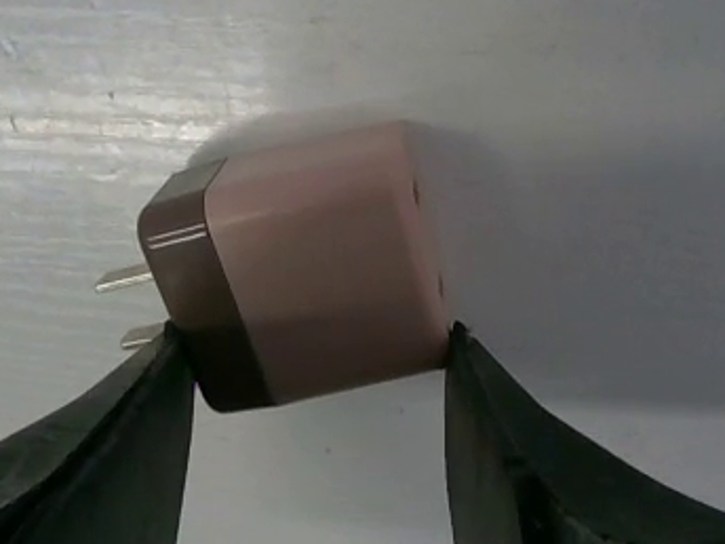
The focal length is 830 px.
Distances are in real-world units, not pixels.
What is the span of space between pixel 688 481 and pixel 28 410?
0.473 ft

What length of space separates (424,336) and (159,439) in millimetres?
45

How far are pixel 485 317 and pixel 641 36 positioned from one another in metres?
0.059

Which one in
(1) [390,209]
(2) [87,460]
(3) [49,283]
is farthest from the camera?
(3) [49,283]

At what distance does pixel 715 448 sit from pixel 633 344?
30mm

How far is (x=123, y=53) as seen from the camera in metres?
0.147

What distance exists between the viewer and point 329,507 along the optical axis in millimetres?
188

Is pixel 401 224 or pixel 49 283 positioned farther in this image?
pixel 49 283

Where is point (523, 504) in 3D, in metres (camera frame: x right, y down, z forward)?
(0.015, 0.021, 0.076)

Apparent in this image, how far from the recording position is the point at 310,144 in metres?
0.144

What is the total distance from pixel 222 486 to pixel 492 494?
0.359 feet

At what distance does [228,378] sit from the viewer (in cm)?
14.1

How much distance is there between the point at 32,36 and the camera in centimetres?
14.8

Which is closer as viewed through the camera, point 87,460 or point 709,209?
point 87,460

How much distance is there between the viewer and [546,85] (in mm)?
142

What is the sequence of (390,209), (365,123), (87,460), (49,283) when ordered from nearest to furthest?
(87,460) → (390,209) → (365,123) → (49,283)

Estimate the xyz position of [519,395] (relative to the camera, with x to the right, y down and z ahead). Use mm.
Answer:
(21, 17, 112)

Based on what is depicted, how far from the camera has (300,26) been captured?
0.467ft

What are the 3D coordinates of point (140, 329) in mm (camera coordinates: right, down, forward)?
(-46, 12, 172)

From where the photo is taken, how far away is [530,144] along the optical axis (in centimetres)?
14.7

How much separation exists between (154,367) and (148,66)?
0.188 ft

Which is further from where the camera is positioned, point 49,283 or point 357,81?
point 49,283

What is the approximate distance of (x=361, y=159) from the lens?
0.422 ft
